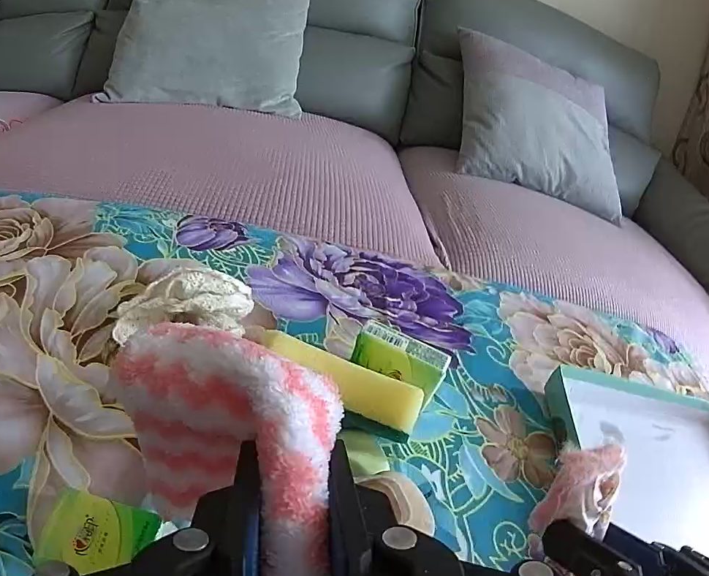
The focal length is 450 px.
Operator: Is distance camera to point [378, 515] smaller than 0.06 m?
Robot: no
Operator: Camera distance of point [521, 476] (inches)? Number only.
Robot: 11.4
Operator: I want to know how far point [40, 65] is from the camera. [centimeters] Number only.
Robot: 80.9
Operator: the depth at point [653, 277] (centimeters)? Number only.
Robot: 70.6
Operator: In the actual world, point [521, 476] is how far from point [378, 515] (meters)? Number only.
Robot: 0.247
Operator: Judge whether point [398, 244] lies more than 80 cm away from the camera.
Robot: no
